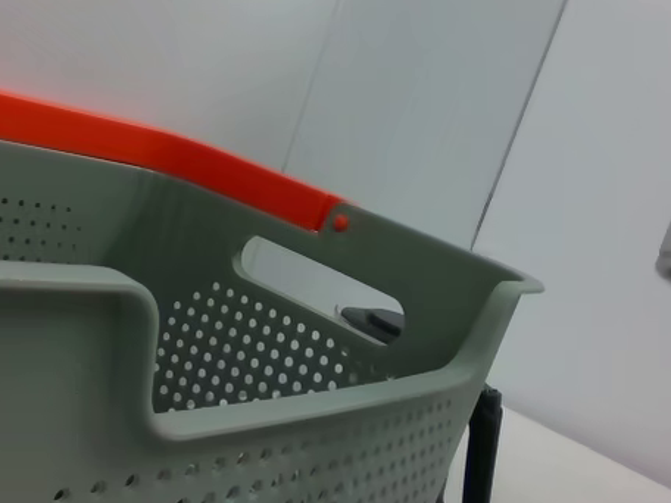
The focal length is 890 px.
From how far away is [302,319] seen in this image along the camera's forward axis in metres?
0.493

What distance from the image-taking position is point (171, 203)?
20.53 inches

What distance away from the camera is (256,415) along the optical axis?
23.1 centimetres

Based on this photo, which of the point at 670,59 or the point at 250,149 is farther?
the point at 670,59

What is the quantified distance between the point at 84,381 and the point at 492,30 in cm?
72.1

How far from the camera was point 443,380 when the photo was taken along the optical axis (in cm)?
33.2

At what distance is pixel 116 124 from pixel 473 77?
0.437m

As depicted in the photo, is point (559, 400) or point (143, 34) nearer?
point (143, 34)

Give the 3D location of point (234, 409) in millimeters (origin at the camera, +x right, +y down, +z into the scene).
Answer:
(-26, 41, 229)

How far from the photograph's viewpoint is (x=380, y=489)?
332 millimetres

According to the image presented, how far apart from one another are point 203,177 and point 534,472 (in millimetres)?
423

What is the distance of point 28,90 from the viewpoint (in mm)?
446

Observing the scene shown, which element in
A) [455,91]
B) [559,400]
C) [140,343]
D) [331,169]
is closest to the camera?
[140,343]

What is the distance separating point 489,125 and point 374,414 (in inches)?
25.66

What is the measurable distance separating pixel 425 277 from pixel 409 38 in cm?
33.1

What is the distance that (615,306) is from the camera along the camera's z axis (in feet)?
3.010

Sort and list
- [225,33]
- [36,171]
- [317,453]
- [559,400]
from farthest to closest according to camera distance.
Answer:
[559,400] → [225,33] → [36,171] → [317,453]

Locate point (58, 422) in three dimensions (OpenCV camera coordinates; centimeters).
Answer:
(-5.7, 3.5, 18.2)

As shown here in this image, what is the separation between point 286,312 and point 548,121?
0.543 m

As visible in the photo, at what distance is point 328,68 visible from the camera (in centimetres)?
65.1

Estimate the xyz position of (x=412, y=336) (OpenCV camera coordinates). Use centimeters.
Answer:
(3.8, 4.2, 45.3)

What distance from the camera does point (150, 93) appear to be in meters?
0.516

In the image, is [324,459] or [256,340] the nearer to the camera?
[324,459]
